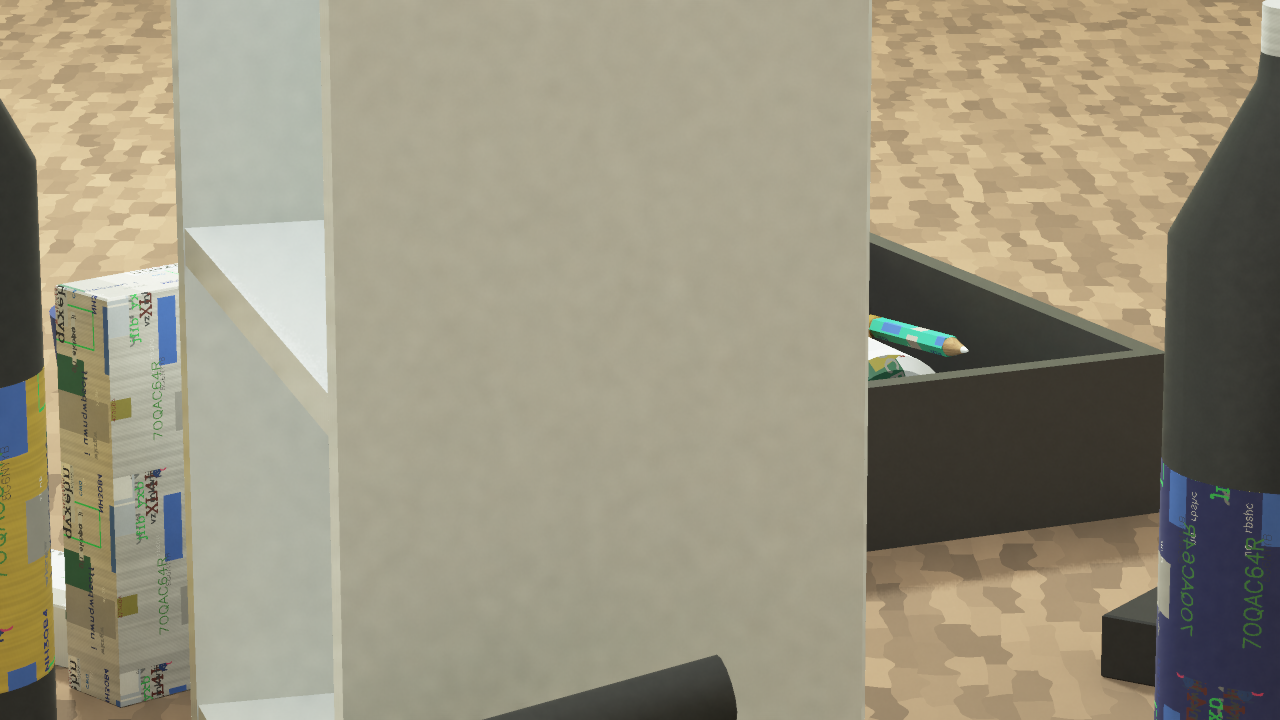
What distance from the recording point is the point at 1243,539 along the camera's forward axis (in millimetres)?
1402

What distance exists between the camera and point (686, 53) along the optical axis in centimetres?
132.8

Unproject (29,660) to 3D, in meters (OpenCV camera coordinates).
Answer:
(-0.226, 0.111, 1.571)

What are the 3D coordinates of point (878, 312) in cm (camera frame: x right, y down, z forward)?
(12.2, -2.4, 216.0)

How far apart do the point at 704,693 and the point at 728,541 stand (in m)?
0.073

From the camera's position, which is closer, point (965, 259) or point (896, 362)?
point (896, 362)

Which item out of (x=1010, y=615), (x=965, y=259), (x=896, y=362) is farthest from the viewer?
(x=965, y=259)

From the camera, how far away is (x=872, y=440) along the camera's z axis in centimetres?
187.1

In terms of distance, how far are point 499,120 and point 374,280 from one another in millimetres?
63

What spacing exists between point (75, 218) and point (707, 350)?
1.294 meters

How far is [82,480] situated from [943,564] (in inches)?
16.00

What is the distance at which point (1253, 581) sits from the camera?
1.403m

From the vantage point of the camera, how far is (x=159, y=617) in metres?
1.675

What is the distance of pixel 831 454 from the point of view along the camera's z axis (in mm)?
1373

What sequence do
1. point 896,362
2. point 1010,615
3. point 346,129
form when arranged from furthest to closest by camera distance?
point 896,362 > point 1010,615 > point 346,129

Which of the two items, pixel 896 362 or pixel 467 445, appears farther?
pixel 896 362

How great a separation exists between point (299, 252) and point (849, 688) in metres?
0.285

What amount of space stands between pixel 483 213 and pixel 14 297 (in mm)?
280

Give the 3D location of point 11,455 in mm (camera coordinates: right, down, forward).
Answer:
(-229, 35, 1547)

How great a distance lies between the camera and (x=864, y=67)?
1.346m

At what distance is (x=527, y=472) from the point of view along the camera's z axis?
1.346 meters

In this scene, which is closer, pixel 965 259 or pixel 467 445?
pixel 467 445

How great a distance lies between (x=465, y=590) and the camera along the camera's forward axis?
4.426 ft
